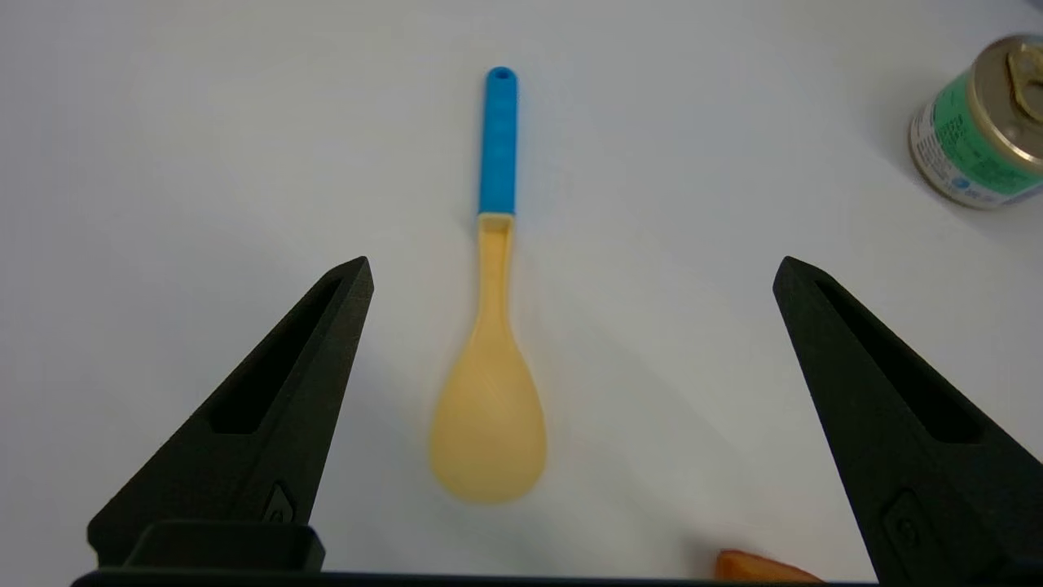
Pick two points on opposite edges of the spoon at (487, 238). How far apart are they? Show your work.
Real size ≈ 21.9 cm
Edge pixels: (487, 77), (487, 502)
Size in pixels = 502 - 77 = 425 px
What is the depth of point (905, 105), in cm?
31.8
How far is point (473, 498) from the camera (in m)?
0.23
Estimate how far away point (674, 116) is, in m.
0.30
